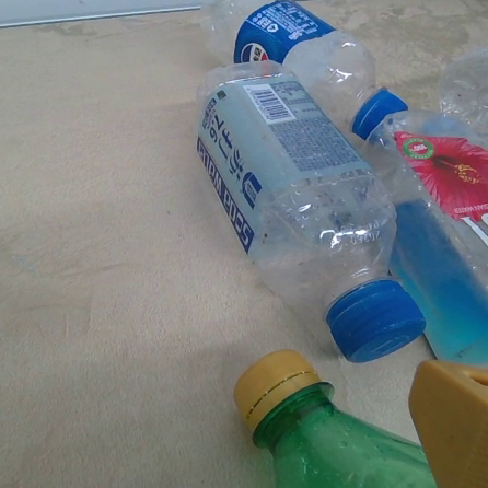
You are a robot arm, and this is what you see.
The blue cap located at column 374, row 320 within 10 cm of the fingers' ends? yes
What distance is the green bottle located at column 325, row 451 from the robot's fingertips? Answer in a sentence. The gap between the jaw tips and the green bottle located at column 325, row 451 is about 6 cm.
